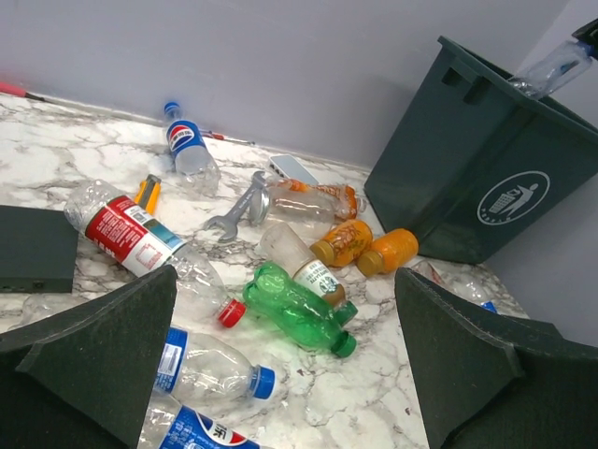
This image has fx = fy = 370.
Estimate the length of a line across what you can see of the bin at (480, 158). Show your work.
True size ≈ 32.8 cm
Edge pixels: (398, 126), (547, 210)
Apparent size = √((547 - 398)² + (210 - 126)²) = 171 px
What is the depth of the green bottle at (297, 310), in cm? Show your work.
True size ≈ 15.8 cm
Edge pixels: (254, 279), (353, 352)
Apparent size = √((353 - 254)² + (352 - 279)²) = 123 px
Distance from the camera = focal length · true size / apparent size = 370 · 15.8 / 123 = 47.5 cm
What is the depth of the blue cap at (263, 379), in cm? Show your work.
True size ≈ 3.0 cm
Edge pixels: (260, 398), (266, 367)
Apparent size = √((266 - 260)² + (398 - 367)²) = 32 px
Distance from the camera = focal length · true size / apparent size = 370 · 3.0 / 32 = 34.7 cm
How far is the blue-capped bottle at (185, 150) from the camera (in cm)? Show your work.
True size ≈ 5.2 cm
Edge pixels: (173, 157), (203, 142)
Apparent size = √((203 - 173)² + (157 - 142)²) = 34 px
Distance from the camera = focal length · true size / apparent size = 370 · 5.2 / 34 = 56.6 cm
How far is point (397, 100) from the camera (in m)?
0.849
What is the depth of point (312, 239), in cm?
62.5
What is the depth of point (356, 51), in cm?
73.5
